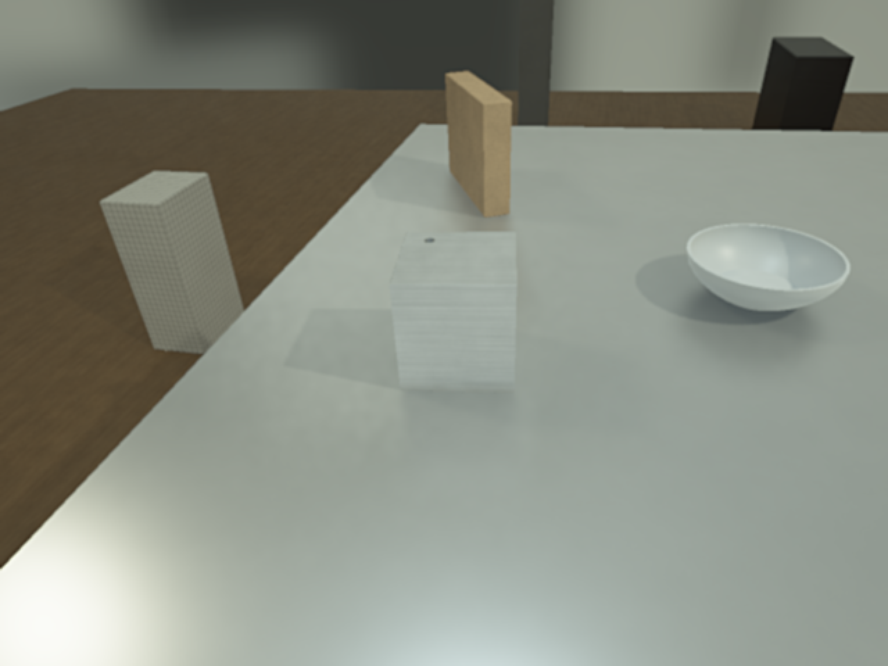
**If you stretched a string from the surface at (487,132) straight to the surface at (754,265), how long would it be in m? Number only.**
0.257

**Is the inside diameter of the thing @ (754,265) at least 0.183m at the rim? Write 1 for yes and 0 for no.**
0

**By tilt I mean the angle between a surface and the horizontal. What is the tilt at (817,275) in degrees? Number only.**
46

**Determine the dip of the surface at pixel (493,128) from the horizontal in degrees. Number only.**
90

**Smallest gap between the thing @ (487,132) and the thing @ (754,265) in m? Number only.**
0.189

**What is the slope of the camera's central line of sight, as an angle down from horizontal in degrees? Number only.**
34

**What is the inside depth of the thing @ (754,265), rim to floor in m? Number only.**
0.029

